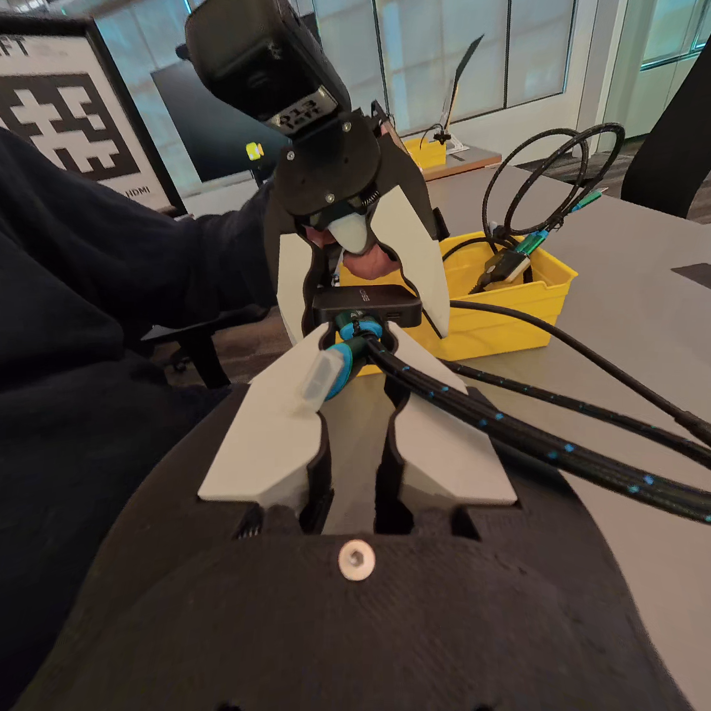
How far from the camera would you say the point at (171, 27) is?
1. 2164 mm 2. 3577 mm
2
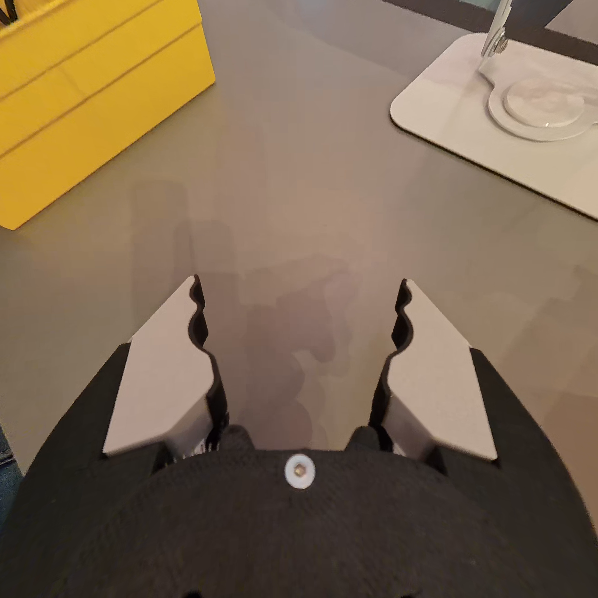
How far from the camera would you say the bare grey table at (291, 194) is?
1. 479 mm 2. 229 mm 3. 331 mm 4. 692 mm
2
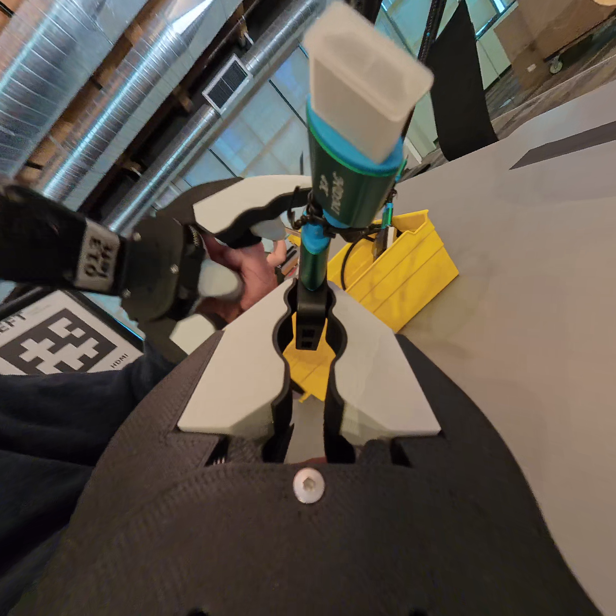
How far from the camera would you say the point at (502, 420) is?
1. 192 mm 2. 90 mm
1
